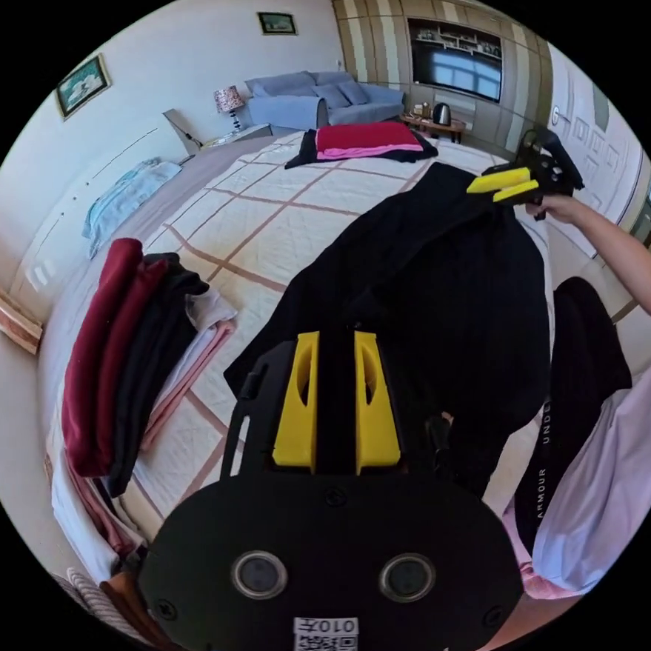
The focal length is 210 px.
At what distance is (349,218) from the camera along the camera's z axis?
32.7cm

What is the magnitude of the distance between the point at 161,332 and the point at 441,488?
0.251 m

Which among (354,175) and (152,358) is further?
(354,175)

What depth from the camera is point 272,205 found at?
1.306 ft

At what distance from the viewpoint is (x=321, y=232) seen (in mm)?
321

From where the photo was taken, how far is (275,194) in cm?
42.4

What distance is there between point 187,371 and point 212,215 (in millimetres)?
412

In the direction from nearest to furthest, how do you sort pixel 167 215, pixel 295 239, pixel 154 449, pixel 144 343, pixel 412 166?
pixel 144 343 → pixel 154 449 → pixel 295 239 → pixel 412 166 → pixel 167 215

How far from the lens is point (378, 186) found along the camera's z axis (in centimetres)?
37.4

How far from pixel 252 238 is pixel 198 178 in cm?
73.6

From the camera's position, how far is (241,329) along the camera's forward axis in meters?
0.259

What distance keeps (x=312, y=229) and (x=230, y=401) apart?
0.287 m

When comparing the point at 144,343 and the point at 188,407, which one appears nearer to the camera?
the point at 144,343

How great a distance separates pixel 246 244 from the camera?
0.343 m

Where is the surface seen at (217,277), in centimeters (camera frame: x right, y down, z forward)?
(-18.0, -8.2, 31.7)

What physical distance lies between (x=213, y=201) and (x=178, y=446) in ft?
1.964

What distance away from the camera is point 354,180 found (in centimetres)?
39.9

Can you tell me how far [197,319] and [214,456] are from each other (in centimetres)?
16.4

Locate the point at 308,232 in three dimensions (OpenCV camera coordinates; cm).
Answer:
(-2.8, -15.5, 32.7)

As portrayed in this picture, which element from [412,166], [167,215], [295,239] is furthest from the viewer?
[167,215]

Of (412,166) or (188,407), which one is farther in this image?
(412,166)

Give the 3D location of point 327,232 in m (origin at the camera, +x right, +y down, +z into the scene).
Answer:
(0.003, -0.149, 0.317)

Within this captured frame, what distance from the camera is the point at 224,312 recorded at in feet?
0.826
